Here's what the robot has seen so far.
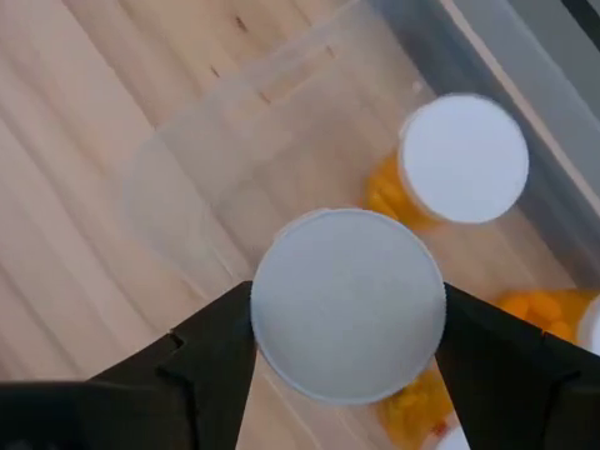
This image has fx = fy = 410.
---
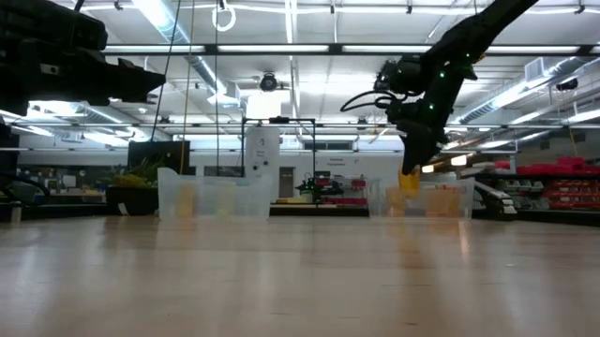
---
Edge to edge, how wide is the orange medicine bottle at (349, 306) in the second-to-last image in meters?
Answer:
0.044 meters
